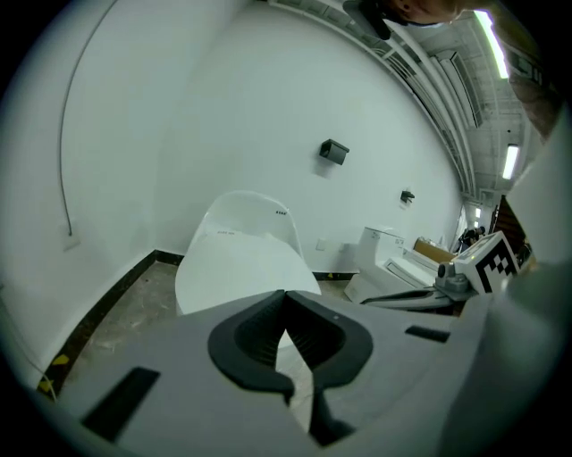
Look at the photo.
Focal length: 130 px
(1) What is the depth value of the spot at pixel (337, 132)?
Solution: 86.4 centimeters.
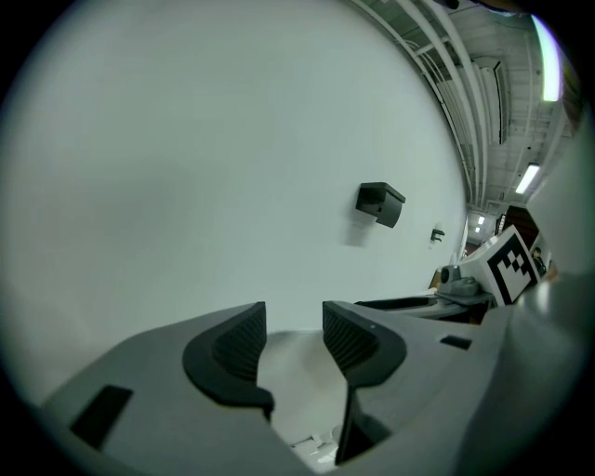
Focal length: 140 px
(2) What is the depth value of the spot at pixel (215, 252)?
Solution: 33.6 centimeters.
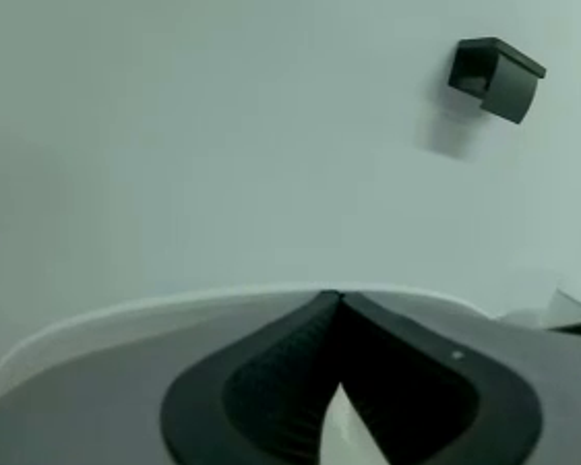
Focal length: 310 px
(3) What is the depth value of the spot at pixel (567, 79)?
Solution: 57.8 centimeters.
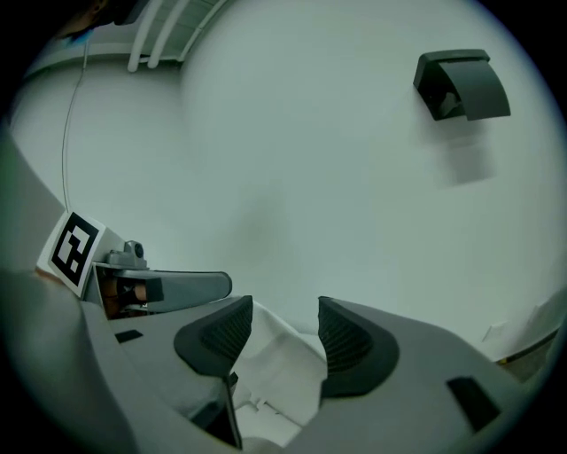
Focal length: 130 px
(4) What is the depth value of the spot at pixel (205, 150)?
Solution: 59.1 centimeters.
